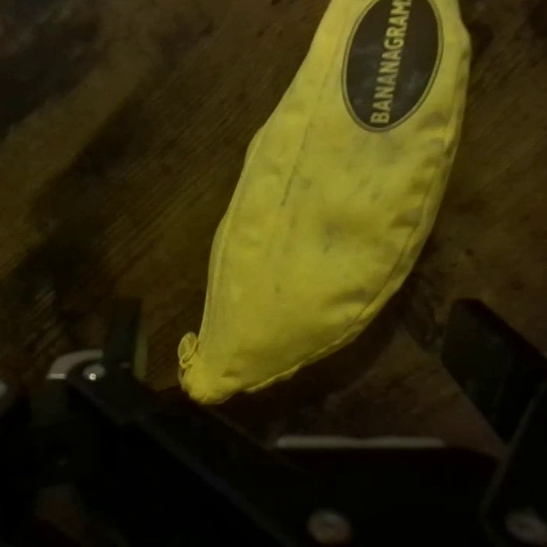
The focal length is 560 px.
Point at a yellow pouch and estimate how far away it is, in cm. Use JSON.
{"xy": [326, 228], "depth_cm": 20.9}
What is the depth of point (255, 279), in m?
0.218
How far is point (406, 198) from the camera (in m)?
0.204
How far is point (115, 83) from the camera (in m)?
0.244
